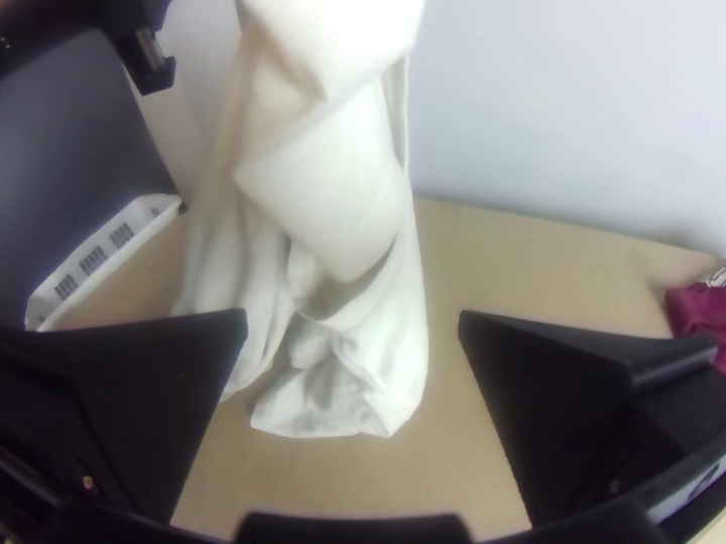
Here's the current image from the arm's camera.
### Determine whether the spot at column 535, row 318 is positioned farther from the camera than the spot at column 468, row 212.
No

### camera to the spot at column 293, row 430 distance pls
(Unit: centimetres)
32.3

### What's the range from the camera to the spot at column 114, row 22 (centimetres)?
10.4

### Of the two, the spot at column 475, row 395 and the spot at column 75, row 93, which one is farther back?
spot at column 75, row 93

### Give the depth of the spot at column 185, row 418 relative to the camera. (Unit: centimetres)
7.0

